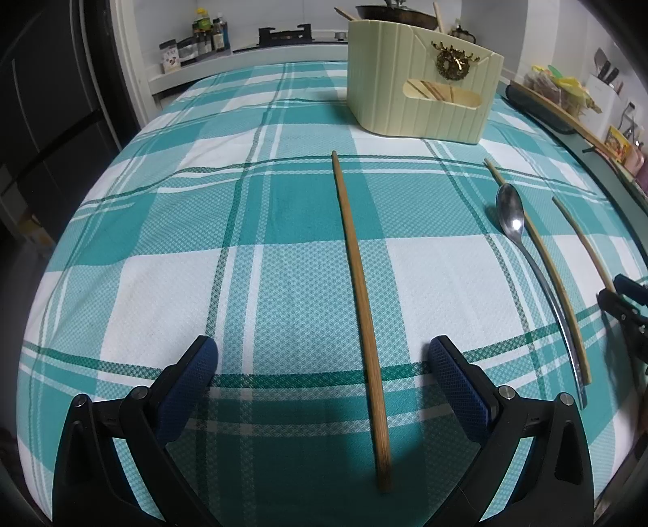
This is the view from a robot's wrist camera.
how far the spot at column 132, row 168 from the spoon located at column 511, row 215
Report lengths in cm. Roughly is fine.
38cm

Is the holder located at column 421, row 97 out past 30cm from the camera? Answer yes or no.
no

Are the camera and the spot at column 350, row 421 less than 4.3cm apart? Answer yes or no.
no

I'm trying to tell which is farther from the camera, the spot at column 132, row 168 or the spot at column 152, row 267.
the spot at column 132, row 168

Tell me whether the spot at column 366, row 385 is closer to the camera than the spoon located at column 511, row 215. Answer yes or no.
yes

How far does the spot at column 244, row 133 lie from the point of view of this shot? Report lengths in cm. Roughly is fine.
24cm

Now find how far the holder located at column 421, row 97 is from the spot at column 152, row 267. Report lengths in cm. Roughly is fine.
27cm

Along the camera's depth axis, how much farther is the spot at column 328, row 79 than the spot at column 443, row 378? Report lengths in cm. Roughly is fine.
29cm

